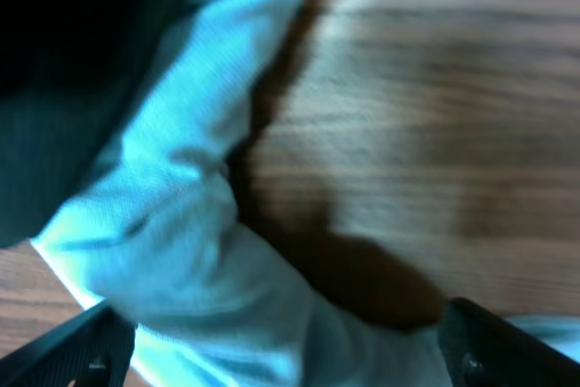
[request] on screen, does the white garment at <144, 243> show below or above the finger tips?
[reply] above
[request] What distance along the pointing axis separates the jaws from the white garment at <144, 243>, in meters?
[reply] 0.006
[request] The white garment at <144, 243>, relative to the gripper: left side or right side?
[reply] left
